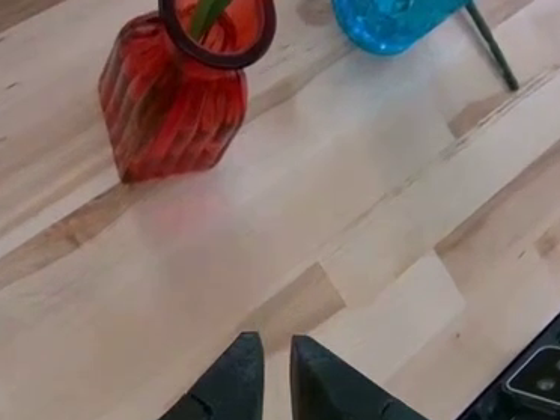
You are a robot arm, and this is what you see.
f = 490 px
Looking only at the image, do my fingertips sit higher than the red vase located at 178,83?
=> No.
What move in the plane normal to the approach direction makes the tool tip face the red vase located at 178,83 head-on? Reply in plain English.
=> Shift 3.0 centimetres to the left and 6.0 centimetres up.
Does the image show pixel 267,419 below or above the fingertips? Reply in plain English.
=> Pixel 267,419 appears below the fingertips in the image.
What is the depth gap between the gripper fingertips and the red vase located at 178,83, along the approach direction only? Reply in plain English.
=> That'd be 8.2 centimetres.
